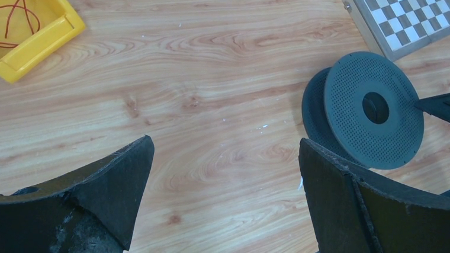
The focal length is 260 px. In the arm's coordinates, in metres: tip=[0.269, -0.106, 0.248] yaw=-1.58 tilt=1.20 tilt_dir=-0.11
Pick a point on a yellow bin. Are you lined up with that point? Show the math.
Yellow bin: at (42, 42)
Where the gripper would land if lowered straight down: (184, 171)
Error right in the image ≈ -0.193 m
Error up in the image ≈ 0.152 m
Image right, in the arm's axes = (cos(yaw), sin(yaw)) = (cos(-1.58), sin(-1.58)) = (-0.009, -1.000)
Image up, in the arm's axes = (-sin(yaw), cos(yaw)) = (1.000, -0.009)
Move = error right * image right + error up * image up = -0.193 * (-0.009, -1.000) + 0.152 * (1.000, -0.009) = (0.154, 0.192) m
Target = tip + move = (0.269, -0.106) + (0.154, 0.192) = (0.423, 0.086) m
Distance to move = sqrt(0.154^2 + 0.192^2) = 0.246 m
Lined up (within 0.02 m)? 0.246 >= 0.02, so no
